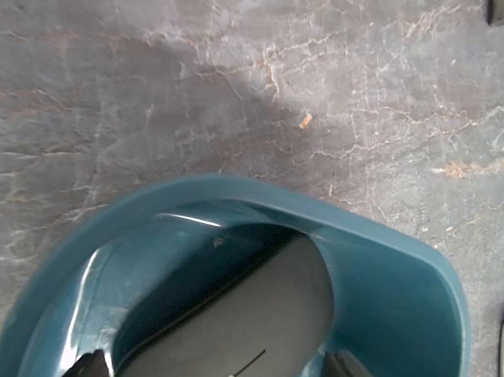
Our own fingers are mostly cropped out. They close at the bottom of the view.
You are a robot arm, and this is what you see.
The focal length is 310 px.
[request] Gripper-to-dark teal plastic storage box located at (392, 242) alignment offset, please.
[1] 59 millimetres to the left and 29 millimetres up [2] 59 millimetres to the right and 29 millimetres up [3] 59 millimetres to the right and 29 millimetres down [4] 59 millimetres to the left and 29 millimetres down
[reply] 2
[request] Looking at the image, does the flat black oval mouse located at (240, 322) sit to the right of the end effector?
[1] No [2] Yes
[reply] 2
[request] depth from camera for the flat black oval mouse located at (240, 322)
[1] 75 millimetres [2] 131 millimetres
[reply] 2
